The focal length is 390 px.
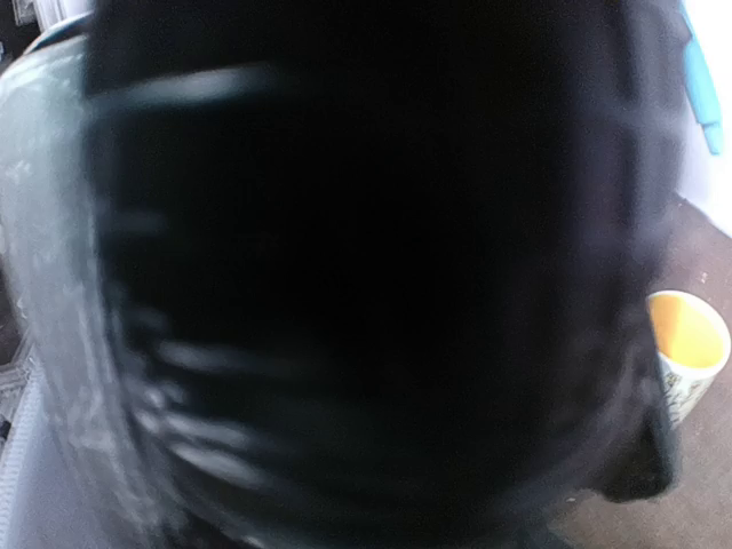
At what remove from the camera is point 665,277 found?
0.437 m

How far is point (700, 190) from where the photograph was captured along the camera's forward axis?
54.3 centimetres

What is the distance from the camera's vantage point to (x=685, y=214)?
544 mm

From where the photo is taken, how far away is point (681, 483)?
0.234 metres

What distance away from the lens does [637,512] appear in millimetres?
229

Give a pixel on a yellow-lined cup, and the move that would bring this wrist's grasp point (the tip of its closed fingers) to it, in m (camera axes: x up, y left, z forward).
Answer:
[687,350], offset (-0.016, -0.282, 0.171)

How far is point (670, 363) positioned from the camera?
215mm

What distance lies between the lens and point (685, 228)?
1.685 ft

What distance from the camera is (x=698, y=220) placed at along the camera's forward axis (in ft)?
1.720
